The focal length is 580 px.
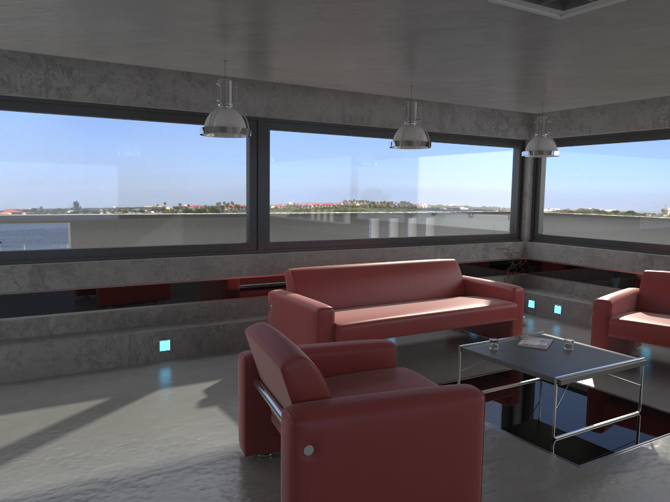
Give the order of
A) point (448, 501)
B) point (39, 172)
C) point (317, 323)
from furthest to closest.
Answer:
point (39, 172) > point (317, 323) > point (448, 501)

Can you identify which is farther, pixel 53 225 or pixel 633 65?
pixel 53 225

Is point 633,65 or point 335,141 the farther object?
point 335,141

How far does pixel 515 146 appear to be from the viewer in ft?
27.7

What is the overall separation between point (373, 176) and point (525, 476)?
4522mm

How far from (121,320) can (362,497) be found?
3770 millimetres

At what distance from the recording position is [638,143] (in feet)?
23.8

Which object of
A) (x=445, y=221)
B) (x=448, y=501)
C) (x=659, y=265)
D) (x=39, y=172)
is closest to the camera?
(x=448, y=501)

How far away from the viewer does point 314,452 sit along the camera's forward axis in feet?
8.57

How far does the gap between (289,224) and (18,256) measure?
2.79 metres

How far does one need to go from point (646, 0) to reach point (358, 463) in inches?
106

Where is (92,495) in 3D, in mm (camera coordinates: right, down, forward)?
(-1316, 1326, 3149)

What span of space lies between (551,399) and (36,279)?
462cm

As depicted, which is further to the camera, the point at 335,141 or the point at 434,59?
the point at 335,141

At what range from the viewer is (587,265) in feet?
25.3

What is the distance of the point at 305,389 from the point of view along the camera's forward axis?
2759mm

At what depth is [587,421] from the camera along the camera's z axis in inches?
169

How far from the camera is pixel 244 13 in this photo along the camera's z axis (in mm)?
3230

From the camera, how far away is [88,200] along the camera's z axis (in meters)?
5.60

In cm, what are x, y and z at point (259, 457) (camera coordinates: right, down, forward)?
(-47, 129, 363)

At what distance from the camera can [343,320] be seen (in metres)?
5.17

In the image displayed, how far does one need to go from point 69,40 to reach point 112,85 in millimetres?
1643

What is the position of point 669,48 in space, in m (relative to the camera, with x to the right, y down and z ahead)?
(2.22, -1.35, 3.85)
